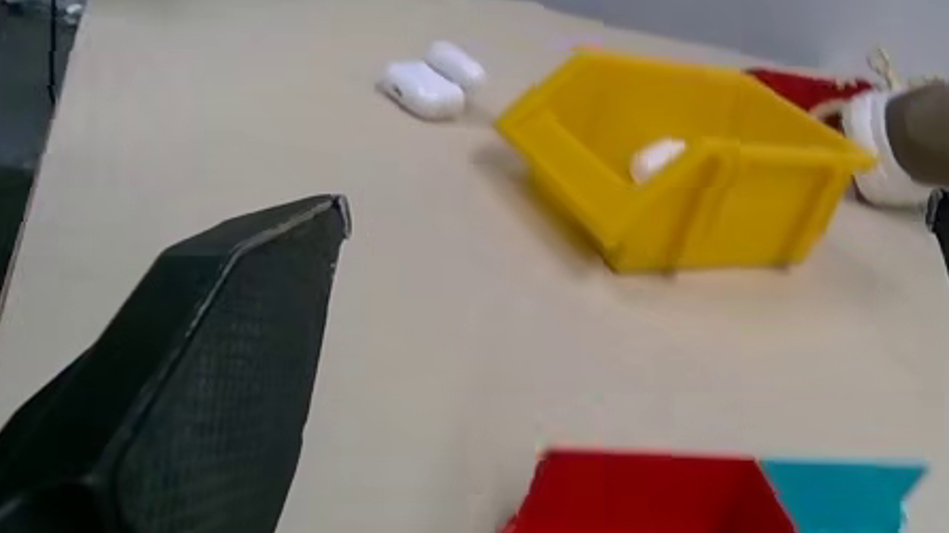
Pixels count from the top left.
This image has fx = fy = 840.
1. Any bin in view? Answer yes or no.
Yes.
